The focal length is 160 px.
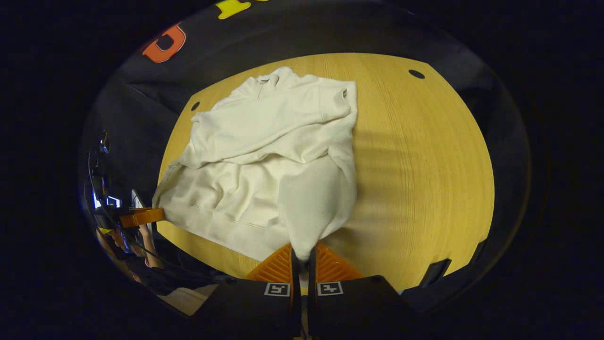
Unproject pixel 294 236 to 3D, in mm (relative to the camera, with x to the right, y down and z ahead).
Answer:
(-8, 65, 127)

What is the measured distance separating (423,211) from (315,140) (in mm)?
251

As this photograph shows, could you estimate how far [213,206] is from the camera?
0.930 feet

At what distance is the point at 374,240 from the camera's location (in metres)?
0.211

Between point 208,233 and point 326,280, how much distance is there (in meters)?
0.308

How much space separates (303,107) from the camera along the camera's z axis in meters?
0.296

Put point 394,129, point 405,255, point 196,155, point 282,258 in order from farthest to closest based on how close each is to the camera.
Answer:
point 196,155 → point 394,129 → point 405,255 → point 282,258

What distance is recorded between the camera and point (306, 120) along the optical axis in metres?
0.277

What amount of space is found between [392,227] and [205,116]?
578 millimetres

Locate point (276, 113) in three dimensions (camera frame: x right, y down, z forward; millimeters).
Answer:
(-61, -158, 321)

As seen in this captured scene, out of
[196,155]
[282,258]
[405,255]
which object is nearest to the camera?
[282,258]

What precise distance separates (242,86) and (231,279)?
0.549 metres

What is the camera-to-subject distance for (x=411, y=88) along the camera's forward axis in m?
0.265

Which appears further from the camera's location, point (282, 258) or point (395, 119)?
point (395, 119)

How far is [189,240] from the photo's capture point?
0.309 meters

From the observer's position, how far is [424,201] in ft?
0.663

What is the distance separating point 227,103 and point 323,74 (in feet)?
1.027

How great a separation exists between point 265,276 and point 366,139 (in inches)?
11.01

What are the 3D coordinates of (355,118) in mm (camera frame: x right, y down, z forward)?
(104, -124, 268)

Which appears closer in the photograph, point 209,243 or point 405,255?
point 405,255

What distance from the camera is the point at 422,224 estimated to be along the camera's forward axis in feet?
0.631

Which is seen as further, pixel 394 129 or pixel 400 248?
pixel 394 129

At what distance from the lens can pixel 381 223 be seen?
0.709ft
